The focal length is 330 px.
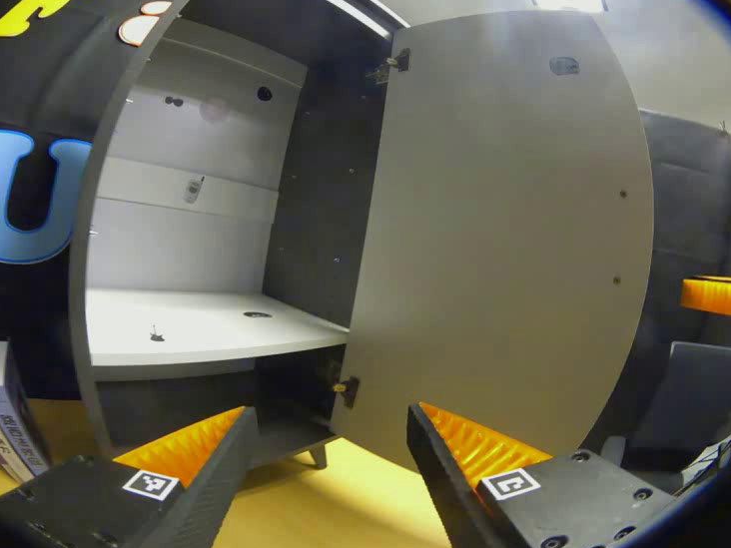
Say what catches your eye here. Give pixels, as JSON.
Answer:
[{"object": "yellow worktop", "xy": [334, 520]}]

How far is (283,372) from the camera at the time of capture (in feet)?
1.834

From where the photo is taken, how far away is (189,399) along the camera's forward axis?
1.489 ft

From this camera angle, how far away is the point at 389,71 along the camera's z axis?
0.415 metres

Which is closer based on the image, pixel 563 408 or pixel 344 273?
pixel 563 408

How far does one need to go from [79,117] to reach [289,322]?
645mm

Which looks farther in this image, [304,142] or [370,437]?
[304,142]

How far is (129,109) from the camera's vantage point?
1.188ft

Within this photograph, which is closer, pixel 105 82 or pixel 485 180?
pixel 485 180

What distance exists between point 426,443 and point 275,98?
27.41 inches

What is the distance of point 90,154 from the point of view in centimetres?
15.9

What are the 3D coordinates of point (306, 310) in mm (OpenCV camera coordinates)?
(-100, 72, 534)

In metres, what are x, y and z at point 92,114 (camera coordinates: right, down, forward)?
(-0.554, -0.374, 0.394)

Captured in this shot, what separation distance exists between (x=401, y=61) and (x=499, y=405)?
0.561 meters

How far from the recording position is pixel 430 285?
14.79 inches

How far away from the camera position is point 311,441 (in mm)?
430

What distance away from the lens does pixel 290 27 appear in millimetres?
408

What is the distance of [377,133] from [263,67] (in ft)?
1.144
